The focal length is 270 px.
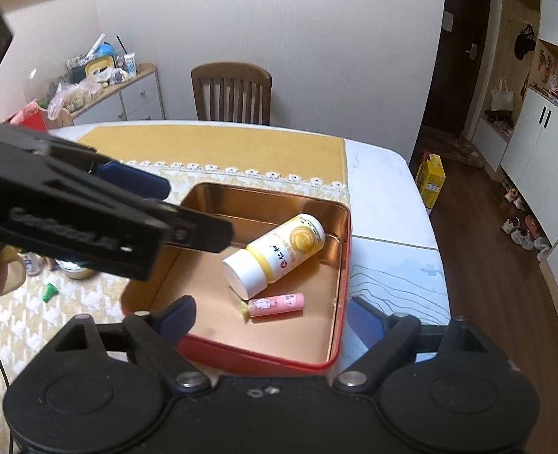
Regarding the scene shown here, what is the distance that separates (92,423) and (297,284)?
0.255 m

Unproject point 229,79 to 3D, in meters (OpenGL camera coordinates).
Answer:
(-0.212, 0.648, -1.066)

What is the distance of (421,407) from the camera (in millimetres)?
42

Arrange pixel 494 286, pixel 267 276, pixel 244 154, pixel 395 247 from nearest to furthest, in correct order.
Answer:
pixel 267 276 < pixel 395 247 < pixel 244 154 < pixel 494 286

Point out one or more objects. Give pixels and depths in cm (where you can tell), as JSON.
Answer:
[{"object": "small pink tube", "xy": [276, 303], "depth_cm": 24.3}, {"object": "wooden chair", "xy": [230, 91], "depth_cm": 110.6}, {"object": "yellow lace-edged cloth", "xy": [212, 146]}]

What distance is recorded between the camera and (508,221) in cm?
140.9

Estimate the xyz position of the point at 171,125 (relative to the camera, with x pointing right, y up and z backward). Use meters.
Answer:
(-0.249, 0.240, -0.576)

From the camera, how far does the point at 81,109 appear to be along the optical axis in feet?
2.335

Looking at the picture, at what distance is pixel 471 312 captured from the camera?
102.8 cm

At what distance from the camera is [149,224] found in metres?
0.085

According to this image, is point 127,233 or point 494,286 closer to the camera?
point 127,233

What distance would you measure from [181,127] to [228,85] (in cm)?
67.2

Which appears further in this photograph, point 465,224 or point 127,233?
point 465,224

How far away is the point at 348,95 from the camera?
1.075 meters

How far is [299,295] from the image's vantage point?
9.81 inches

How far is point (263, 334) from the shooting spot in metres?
0.242

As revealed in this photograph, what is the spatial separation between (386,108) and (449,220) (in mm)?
866

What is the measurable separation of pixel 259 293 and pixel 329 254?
94 millimetres
